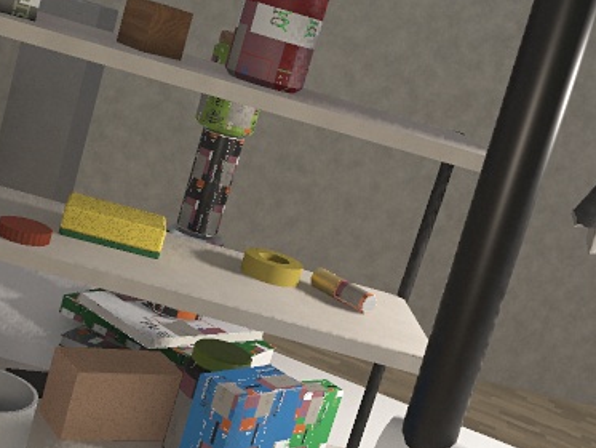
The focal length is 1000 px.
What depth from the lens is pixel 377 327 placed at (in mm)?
937

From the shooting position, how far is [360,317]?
951 mm

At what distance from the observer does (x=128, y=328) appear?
118.2cm

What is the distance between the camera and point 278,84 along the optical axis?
0.872 meters

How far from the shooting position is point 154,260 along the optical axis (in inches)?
36.56

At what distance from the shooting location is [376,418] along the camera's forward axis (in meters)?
1.279

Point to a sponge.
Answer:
(114, 226)

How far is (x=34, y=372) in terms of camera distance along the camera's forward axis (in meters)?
1.046

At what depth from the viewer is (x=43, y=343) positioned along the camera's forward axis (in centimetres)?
117.9
